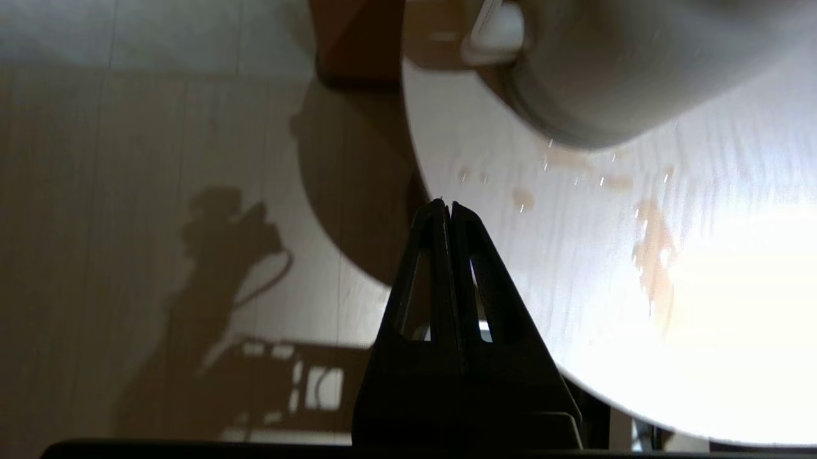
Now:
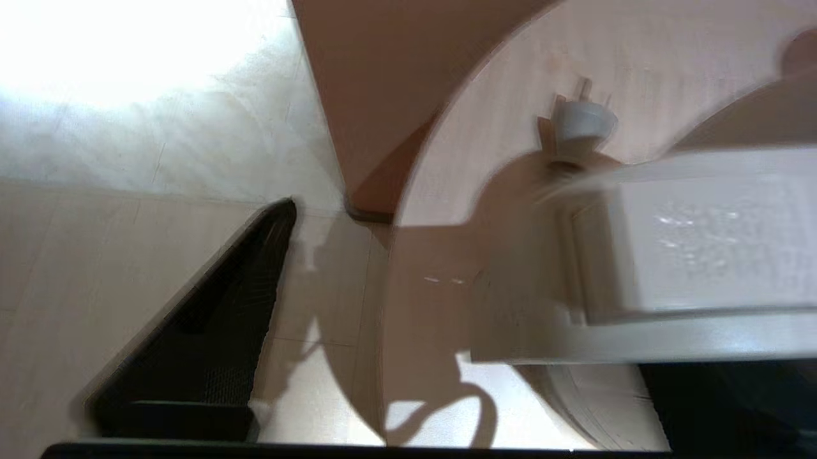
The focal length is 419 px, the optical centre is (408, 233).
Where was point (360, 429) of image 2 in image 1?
[350, 273]
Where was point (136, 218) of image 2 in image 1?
[104, 94]
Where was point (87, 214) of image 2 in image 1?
[48, 91]
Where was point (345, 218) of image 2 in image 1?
[318, 86]
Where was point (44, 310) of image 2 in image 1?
[30, 189]
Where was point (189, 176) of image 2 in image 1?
[152, 49]
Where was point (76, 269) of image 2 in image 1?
[52, 148]
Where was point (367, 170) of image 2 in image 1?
[340, 27]
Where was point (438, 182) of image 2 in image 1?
out of view
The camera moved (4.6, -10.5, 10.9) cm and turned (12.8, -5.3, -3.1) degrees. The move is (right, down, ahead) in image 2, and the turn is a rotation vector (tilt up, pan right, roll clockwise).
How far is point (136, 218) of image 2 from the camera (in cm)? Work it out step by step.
Same point in image 1: (104, 94)
Lens distortion: small
Corrected for the turn = (104, 94) rotated by (-12.8, 5.3, 3.1) degrees = (177, 184)
Shift in x = 177 - 136 = 41 px
Pixels from centre = 177 - 408 = -231 px
Depth = (focal length * move right - pixels from centre * move ahead) / shift = (419 * 4.6 - (-231) * 10.9) / 41 = (1927.4 - (-2517.9)) / 41 = 4445.3 / 41 = 108.4 cm
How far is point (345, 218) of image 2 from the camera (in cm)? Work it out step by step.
Same point in image 1: (318, 86)
Lens distortion: small
Corrected for the turn = (318, 86) rotated by (-12.8, 5.3, 3.1) degrees = (367, 183)
Shift in y = 183 - 218 = -35 px
Pixels from centre = 183 - 233 = -50 px
Depth = (focal length * move down - pixels from centre * move ahead) / shift = (419 * (-10.5) - (-50) * 10.9) / (-35) = (-4399.5 - (-545)) / (-35) = -3854.5 / (-35) = 110.1 cm
